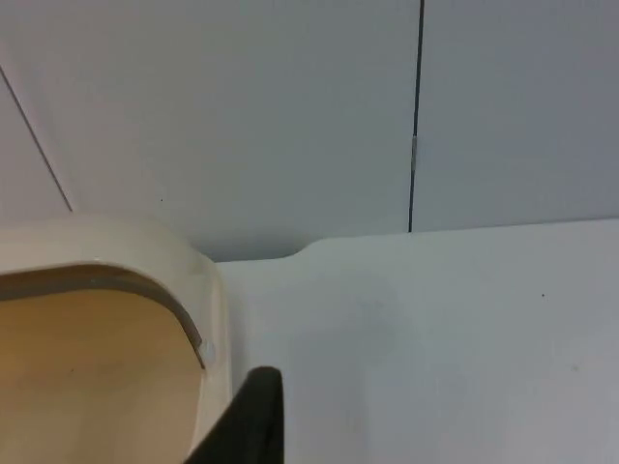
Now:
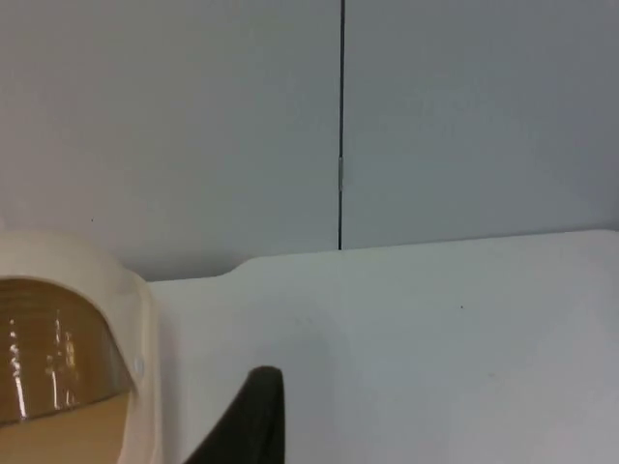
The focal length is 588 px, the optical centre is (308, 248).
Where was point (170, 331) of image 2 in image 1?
[237, 311]
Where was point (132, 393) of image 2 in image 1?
[202, 377]
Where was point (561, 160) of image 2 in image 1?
out of view
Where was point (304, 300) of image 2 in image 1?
[372, 283]
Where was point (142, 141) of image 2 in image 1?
[212, 120]
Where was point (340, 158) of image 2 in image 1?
[414, 136]
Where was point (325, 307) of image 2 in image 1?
[394, 292]
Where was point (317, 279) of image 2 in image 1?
[386, 262]
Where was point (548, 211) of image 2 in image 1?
out of view
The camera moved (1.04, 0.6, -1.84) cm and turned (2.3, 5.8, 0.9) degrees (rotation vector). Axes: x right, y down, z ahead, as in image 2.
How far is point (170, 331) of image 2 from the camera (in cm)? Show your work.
Same point in image 1: (237, 311)
Lens distortion: small
Corrected for the turn = (237, 311) rotated by (-2.3, -5.8, -0.9) degrees = (176, 338)
Parallax in y = 338 − 331 = 7 px, too small to triangulate
Estimated depth ≈ 66.1 cm
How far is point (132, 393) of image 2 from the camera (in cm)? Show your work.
Same point in image 1: (202, 377)
Lens distortion: small
Corrected for the turn = (202, 377) rotated by (-2.3, -5.8, -0.9) degrees = (140, 408)
Parallax in y = 408 − 393 = 15 px
Pixels from centre = 408 − 248 = 160 px
Depth = (focal length × move down − pixels from centre × move ahead) / parallax = (588 × 0.6 − 160 × (-1.84)) / 15 = (352.8 − (-294.4)) / 15 = 647.2 / 15 = 43.1 cm
